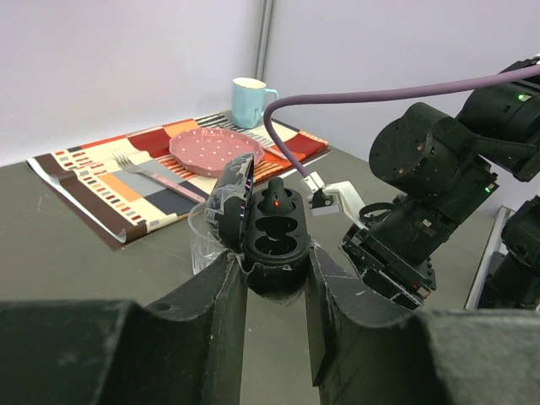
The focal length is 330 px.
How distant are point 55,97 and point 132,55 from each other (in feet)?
0.577

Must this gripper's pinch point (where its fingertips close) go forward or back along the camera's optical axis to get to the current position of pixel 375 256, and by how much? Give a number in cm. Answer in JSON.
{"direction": "forward", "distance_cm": 18.0}

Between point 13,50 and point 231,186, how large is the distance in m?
0.626

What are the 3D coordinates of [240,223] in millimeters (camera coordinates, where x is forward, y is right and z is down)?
(108, -11, 7)

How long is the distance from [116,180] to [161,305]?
56.4cm

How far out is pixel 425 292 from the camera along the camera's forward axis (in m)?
0.312

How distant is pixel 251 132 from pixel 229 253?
2.466 feet

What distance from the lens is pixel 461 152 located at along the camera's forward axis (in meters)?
0.267

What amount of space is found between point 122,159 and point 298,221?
0.589 metres

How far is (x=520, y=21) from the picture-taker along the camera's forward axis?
594 millimetres

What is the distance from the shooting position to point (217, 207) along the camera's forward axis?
0.365 ft

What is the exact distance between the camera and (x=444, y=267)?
529 mm

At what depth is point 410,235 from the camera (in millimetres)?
314

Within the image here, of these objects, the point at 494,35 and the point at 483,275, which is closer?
the point at 483,275

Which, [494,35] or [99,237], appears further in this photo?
[494,35]

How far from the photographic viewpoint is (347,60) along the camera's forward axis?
32.27 inches

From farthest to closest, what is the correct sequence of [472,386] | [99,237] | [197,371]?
[99,237] → [197,371] → [472,386]

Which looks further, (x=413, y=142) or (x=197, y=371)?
(x=413, y=142)

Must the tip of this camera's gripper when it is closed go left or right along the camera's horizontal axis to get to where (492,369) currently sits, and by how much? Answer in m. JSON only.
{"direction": "right", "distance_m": 0.019}

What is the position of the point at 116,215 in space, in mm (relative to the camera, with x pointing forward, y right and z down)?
(501, -242, 19)

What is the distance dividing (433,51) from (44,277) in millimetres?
799

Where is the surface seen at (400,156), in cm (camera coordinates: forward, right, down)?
(26.5, 10.1, -3.7)

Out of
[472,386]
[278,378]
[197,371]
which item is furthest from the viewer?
[278,378]

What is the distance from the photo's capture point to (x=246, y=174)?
121 millimetres

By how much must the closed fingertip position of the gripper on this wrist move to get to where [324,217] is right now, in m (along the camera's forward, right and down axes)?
(0.440, 0.088, 0.006)

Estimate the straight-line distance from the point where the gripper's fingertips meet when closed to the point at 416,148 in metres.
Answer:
0.163

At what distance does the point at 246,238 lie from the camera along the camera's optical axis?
0.384ft
